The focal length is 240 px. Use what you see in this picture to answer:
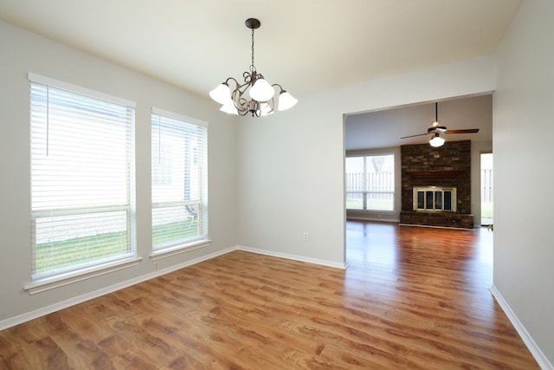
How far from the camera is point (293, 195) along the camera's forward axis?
4.04 meters

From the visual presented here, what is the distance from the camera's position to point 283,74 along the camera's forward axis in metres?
3.21

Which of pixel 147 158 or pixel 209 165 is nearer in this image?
pixel 147 158

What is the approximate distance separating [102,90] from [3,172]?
122 cm

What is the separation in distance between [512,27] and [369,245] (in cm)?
384

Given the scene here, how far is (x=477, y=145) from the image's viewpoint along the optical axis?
7.01 m

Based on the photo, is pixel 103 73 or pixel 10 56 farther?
pixel 103 73

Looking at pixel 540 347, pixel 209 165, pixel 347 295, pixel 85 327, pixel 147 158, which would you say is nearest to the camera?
pixel 540 347

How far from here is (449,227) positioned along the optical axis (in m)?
6.91

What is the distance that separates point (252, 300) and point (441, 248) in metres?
4.05

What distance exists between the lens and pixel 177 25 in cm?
221

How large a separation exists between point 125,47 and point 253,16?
145 cm

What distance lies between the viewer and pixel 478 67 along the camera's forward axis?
2740 mm

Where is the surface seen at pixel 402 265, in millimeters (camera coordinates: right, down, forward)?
(1909, 1220, 3670)

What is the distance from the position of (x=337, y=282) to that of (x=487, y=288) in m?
1.72

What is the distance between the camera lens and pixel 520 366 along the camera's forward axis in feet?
5.26

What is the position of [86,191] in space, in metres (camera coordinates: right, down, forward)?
(-2.08, 0.07, 2.65)

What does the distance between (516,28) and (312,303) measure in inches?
122

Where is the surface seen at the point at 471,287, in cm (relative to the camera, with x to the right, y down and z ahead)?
(230, 121, 286)

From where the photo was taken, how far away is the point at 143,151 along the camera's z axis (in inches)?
123

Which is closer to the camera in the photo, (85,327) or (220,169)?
(85,327)

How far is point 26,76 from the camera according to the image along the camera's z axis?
88.2 inches

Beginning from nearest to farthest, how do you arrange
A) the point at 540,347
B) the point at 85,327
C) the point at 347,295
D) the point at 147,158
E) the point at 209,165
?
the point at 540,347, the point at 85,327, the point at 347,295, the point at 147,158, the point at 209,165
